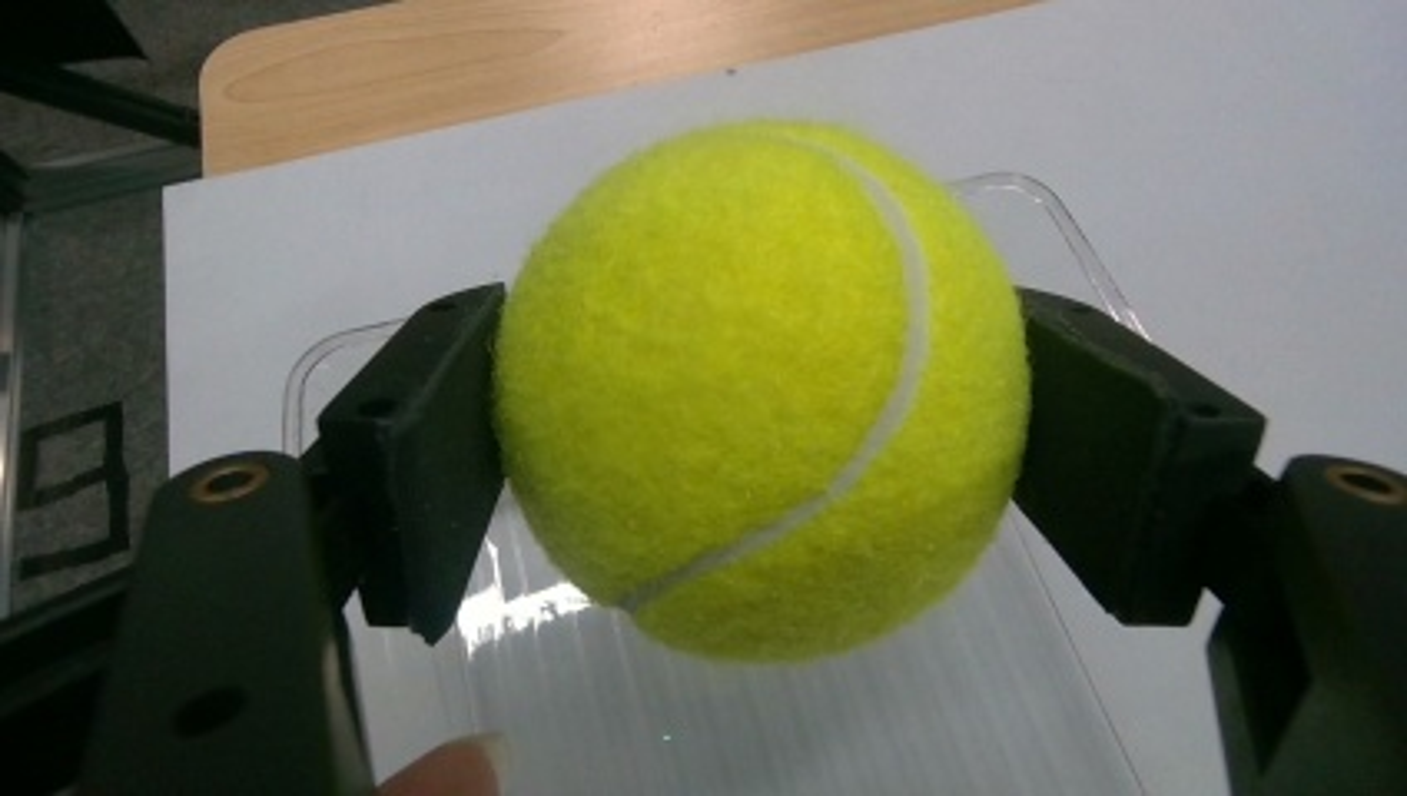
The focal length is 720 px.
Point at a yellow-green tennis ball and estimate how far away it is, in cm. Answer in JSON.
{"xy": [754, 383], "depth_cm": 7.7}
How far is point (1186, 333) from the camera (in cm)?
22.2
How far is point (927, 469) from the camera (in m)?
0.080
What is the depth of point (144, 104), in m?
1.002
